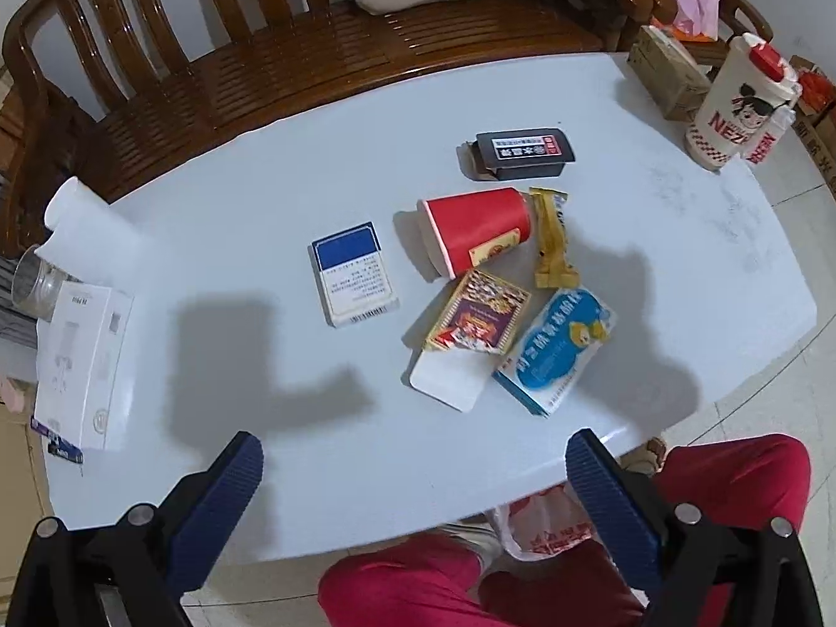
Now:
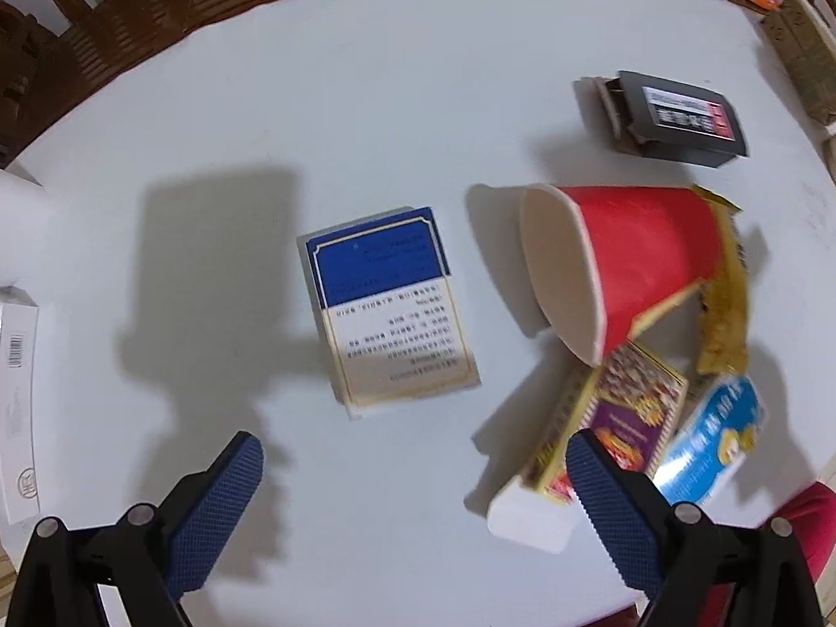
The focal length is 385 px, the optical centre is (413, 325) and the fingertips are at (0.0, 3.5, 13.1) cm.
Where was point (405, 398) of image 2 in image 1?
[360, 310]
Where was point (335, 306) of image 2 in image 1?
[326, 269]
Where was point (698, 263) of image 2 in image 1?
[509, 222]
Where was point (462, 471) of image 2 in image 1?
[396, 357]
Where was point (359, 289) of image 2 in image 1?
[338, 261]
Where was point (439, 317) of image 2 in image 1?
[376, 269]
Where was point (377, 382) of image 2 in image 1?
[346, 303]
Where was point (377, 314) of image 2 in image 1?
[346, 271]
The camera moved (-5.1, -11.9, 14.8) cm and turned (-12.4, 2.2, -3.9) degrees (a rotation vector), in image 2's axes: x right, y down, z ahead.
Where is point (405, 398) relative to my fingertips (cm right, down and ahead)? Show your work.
Same point in image 1: (360, 310)
Lens distortion: small
With the camera's turn undone = (360, 310) rotated by (12.4, -2.2, 3.9) degrees = (347, 220)
Shift in y = 220 - 398 = -178 px
Pixels from centre = 220 - 325 = -105 px
Depth = (focal length × move down - pixels from centre × move ahead) / shift = (385 × (-11.9) - (-105) × 14.8) / (-178) = (-4581.5 - (-1554)) / (-178) = -3027.5 / (-178) = 17.0 cm
Right of the camera = (x - centre x) × depth / focal length = (405 - 413) × 17.0 / 385 = -0.4 cm
Down from the camera = (y - centre y) × depth / focal length = (398 - 325) × 17.0 / 385 = 3.2 cm
From the fingertips = (right, down, depth) - fingertips = (-0.4, 3.2, 17.0) - (0.0, 3.5, 13.1) = (-0.4, -0.3, 3.9) cm
Between the fingers? no
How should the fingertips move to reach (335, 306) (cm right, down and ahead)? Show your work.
Same point in image 1: (326, 269)
Lens distortion: small
With the camera's turn undone = (326, 269) rotated by (12.4, -2.2, 3.9) degrees = (312, 172)
Shift in y = 172 - 306 = -134 px
Pixels from centre = 172 - 325 = -153 px
Depth = (focal length × move down - pixels from centre × move ahead) / shift = (385 × (-11.9) - (-153) × 14.8) / (-134) = (-4581.5 - (-2264.4)) / (-134) = -2317.1 / (-134) = 17.3 cm
Right of the camera = (x - centre x) × depth / focal length = (335 - 413) × 17.3 / 385 = -3.5 cm
Down from the camera = (y - centre y) × depth / focal length = (306 - 325) × 17.3 / 385 = -0.9 cm
From the fingertips = (right, down, depth) - fingertips = (-3.5, -0.9, 17.3) - (0.0, 3.5, 13.1) = (-3.5, -4.4, 4.2) cm
Between the fingers? no
